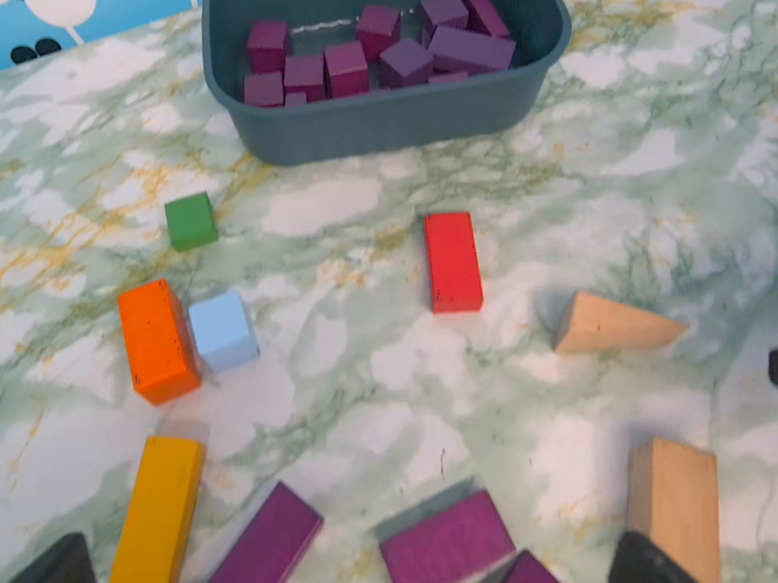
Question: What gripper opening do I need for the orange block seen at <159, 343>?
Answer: Looks like 3.5 centimetres.

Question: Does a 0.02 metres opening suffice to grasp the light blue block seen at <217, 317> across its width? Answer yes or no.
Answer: No.

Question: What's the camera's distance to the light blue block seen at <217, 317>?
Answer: Close to 30.2 centimetres.

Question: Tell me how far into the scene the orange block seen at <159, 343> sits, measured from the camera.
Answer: I'd estimate 29.7 centimetres.

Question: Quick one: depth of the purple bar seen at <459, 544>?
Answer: Its depth is about 25.6 centimetres.

